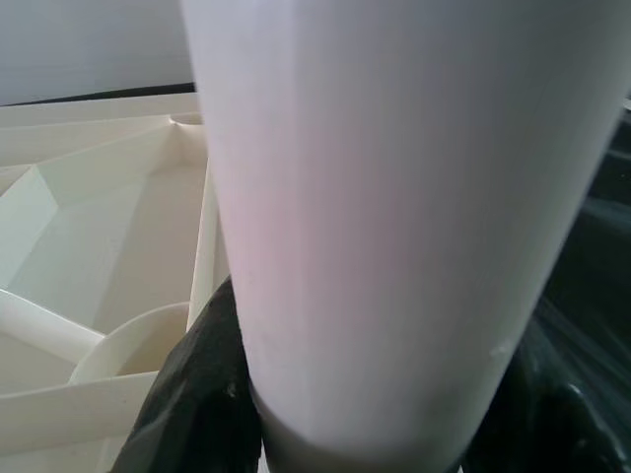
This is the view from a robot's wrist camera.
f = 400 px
Prompt: Please compute the straight-line distance between pixel 267,144 and the leg seen at 395,197. Report lengths in metres. Digits only.
Response: 0.017

Prompt: how far away is pixel 434,453 from the camera in this shot
Report lengths in metres. Digits only.
Response: 0.058

Prompt: what is distance of the leg seen at 395,197 to the camera
Report lengths in metres. Digits only.
Response: 0.047

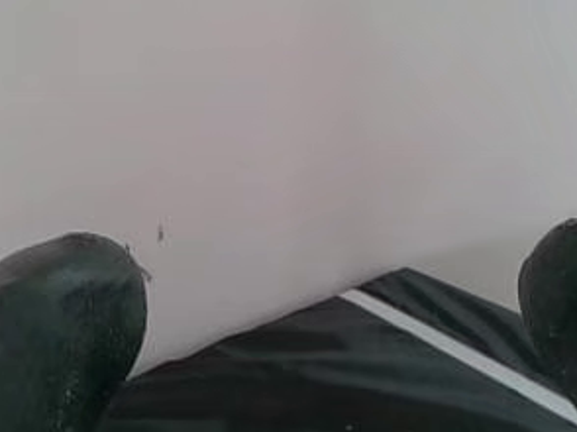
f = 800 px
Prompt: Please compute the straight-line distance between pixel 95,283 and pixel 430,342. Report lengths in metres. Digits only.
Response: 0.709

Prompt: how far away is pixel 440,283 from the camera in this shot
Report lengths in metres. Digits only.
Response: 0.874

Prompt: what is distance of pixel 401,197 to the camera
Report lengths in metres. Digits only.
Response: 0.837

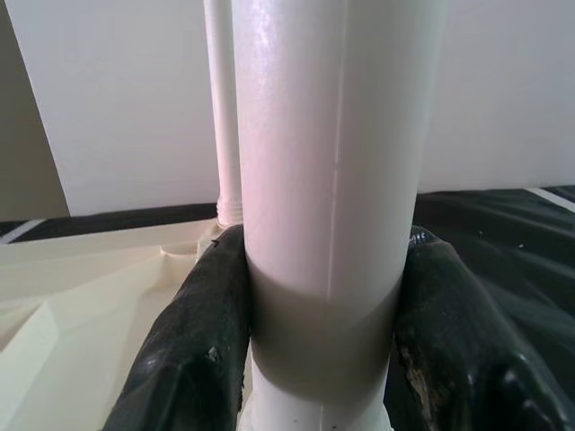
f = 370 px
Prompt: Please compute the straight-line distance between pixel 248,199 and the leg seen at 328,179. Report lengths in metres. Digits only.
Response: 0.019

Prompt: how far away is pixel 332,329 from the camera in this shot
Report lengths in metres. Digits only.
Response: 0.070

Prompt: what is distance of the leg seen at 328,179 to the camera
Report lengths in metres. Digits only.
Response: 0.061

